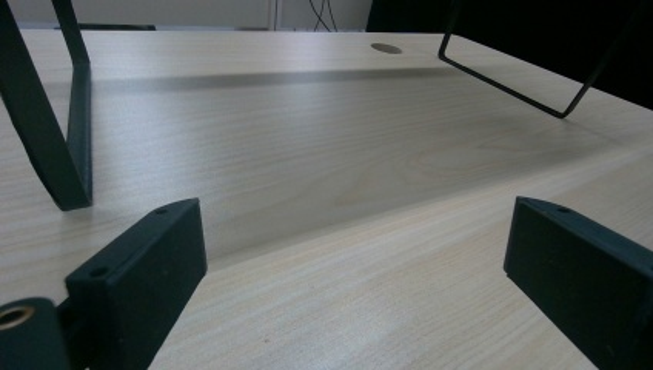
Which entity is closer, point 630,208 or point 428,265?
point 428,265

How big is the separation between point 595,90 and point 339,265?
0.743m

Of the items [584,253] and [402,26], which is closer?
[584,253]

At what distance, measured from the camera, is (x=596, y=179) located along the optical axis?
36.6 centimetres

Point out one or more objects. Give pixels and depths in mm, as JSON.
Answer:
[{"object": "shelf leg", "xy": [53, 131], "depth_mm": 184}]

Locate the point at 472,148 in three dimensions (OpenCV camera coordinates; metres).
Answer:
(0.166, -0.042, 0.382)

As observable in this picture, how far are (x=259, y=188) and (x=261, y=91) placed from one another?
19.4cm

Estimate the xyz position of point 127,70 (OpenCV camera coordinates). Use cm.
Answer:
(-24.9, -14.3, 41.3)

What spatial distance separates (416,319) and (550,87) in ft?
2.137

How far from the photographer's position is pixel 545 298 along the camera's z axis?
0.276 ft

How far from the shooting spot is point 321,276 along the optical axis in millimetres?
209

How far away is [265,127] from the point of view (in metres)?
0.349

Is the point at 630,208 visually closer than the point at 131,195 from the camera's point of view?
No

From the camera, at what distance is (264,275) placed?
0.668 ft

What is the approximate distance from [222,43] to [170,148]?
327 millimetres

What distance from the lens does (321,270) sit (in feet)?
0.698

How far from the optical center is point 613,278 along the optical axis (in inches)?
2.63

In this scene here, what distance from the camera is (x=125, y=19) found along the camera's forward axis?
185.8 cm
